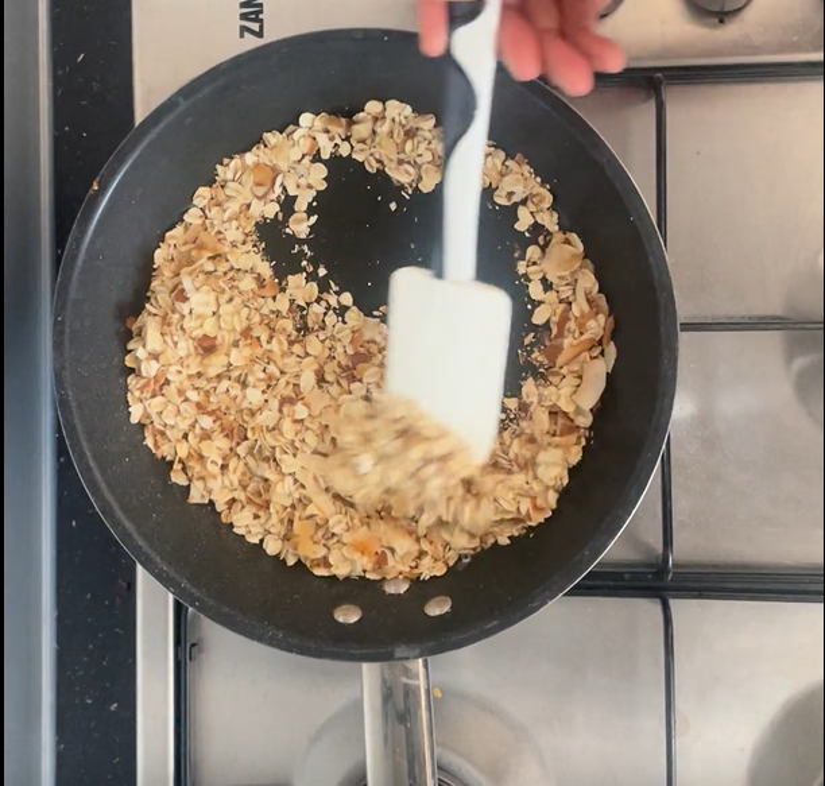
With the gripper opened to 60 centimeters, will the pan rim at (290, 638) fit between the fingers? yes
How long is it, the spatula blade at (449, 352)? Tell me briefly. It measures roughly 9.4 centimeters.
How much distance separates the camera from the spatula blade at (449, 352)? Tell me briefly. I'd estimate 61.9 centimeters.
